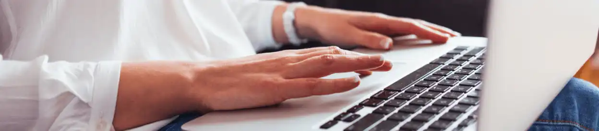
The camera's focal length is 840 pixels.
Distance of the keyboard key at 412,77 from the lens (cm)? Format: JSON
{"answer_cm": 79.6}

